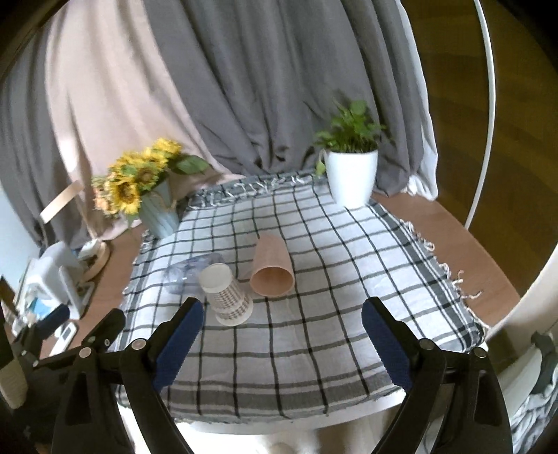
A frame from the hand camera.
Query: how long is the thing, the paper cup at [272, 278]
(in cm) No need to be exact.
Result: 12 cm, roughly.
Query: Quick check: width of the paper cup at [272, 278] in cm? No need to be exact.
Result: About 7 cm.
Query: For the log: distance between the sunflower pot at [157, 210] and the plaid cloth at [303, 357] in cm? No need to be exact.
Result: They're about 51 cm apart.
Query: Which has the larger distance to the camera, the plaid cloth or the paper cup at [272, 278]?
Result: The farther one is the paper cup.
